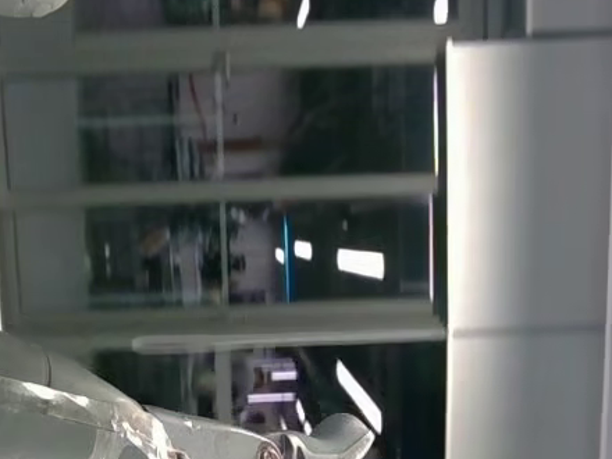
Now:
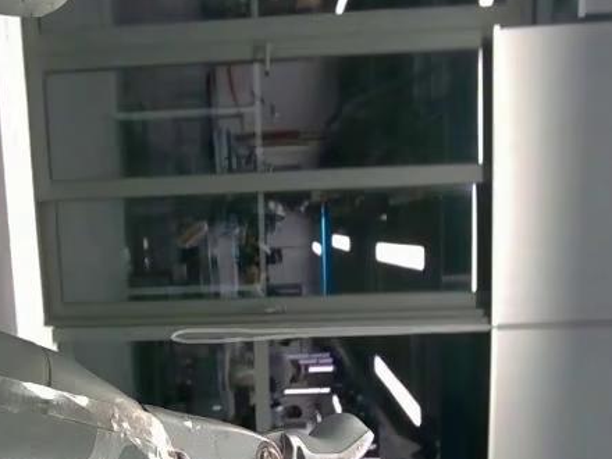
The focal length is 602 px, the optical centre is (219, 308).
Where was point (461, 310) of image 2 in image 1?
[418, 318]
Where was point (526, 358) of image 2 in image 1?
[481, 365]
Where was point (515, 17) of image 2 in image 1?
[467, 32]
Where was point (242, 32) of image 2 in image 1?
[204, 42]
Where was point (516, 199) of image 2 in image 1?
[471, 209]
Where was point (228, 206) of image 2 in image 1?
[191, 214]
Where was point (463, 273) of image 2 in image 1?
[422, 280]
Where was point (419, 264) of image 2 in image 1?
[379, 272]
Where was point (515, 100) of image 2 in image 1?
[469, 113]
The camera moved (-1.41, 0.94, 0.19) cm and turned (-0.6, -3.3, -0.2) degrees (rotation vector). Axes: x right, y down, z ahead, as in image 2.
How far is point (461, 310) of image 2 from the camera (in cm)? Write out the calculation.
In image 1: (418, 318)
Lens distortion: small
Corrected for the turn = (418, 318) rotated by (0.6, 3.3, 0.2) degrees = (457, 313)
Disparity in x = 457 − 461 = -4 px, too small to triangulate
Depth ≈ 278.3 cm
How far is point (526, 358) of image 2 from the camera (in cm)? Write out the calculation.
In image 1: (481, 365)
Lens distortion: small
Corrected for the turn = (481, 365) rotated by (0.6, 3.3, 0.2) degrees = (523, 361)
Disparity in x = 523 − 526 = -3 px, too small to triangulate
Depth ≈ 278.0 cm
